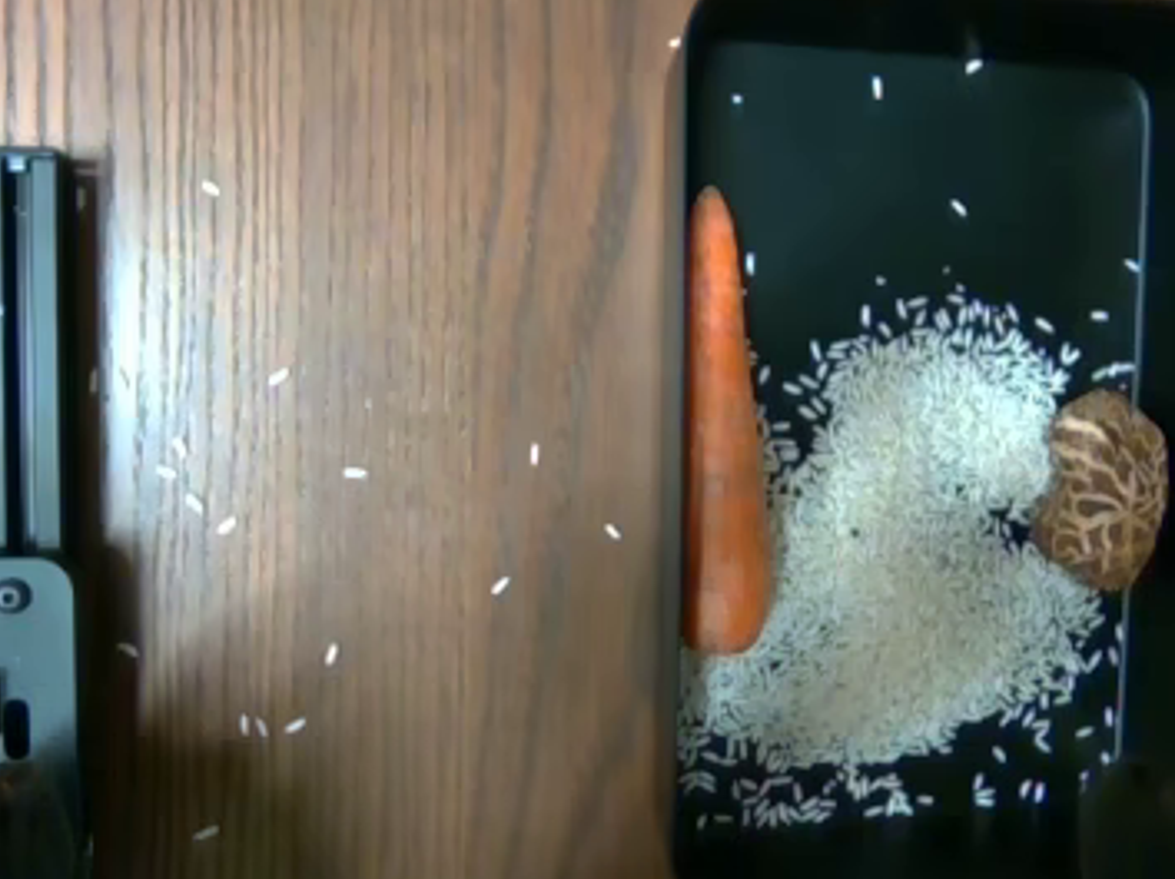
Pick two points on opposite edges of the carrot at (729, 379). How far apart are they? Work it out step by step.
Real size ≈ 12.5 cm
Edges: (726, 652), (731, 220)
Apparent size = sqrt((731 - 726)^2 + (652 - 220)^2) = 432 px
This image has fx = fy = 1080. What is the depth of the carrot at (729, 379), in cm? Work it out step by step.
Distance = focal length * real size / apparent size = 1080 * 12.5 / 432 = 31.2 cm
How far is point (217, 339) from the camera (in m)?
0.302
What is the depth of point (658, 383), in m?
0.330
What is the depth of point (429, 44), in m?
0.308
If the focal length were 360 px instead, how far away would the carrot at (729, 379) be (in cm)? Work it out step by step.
Distance = focal length * real size / apparent size = 360 * 12.5 / 432 = 10.4 cm
